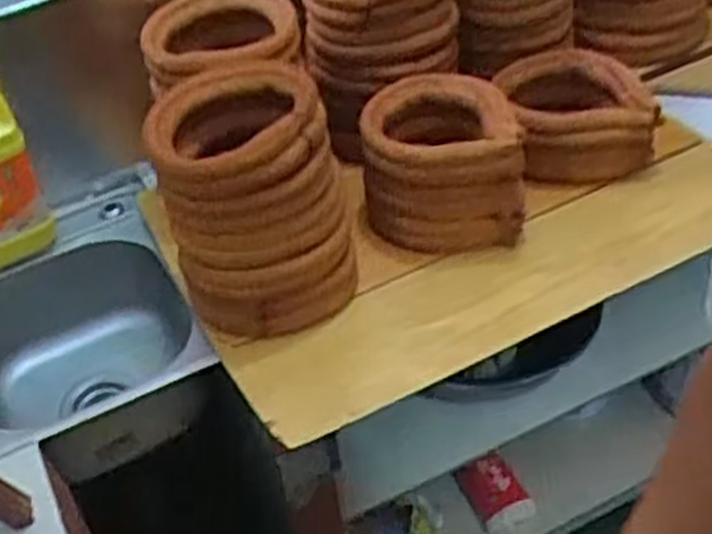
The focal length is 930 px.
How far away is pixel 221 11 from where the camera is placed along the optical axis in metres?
1.18

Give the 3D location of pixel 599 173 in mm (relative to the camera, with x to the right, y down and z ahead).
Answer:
(325, -125, 1274)

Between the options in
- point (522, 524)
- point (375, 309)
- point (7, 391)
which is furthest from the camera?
point (522, 524)

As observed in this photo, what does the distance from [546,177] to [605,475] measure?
24.46 inches

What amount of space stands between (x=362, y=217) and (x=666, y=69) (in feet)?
1.96

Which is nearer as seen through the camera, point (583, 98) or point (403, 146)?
point (403, 146)

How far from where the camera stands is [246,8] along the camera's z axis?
1.17 meters

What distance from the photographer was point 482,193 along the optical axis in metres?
1.14

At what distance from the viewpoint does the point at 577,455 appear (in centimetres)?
153.8

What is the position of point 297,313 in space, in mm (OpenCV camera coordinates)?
(-69, 55, 1091)

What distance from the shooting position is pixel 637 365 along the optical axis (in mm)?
1406

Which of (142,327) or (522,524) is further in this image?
(522,524)

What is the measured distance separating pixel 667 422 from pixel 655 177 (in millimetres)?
483

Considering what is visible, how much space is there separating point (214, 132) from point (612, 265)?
20.50 inches

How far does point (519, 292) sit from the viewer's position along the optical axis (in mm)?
1149

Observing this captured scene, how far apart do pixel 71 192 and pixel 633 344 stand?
2.752ft

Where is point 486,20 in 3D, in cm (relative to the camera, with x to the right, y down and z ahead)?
(17.8, -33.7, 128.7)

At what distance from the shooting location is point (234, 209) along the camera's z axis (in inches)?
38.86

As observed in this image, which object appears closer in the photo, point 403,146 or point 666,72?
point 403,146

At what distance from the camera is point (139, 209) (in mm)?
1324

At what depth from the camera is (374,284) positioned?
1.16 m

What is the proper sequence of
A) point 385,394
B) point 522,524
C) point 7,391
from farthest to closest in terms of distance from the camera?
point 522,524 → point 7,391 → point 385,394

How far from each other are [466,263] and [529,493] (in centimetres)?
56.6
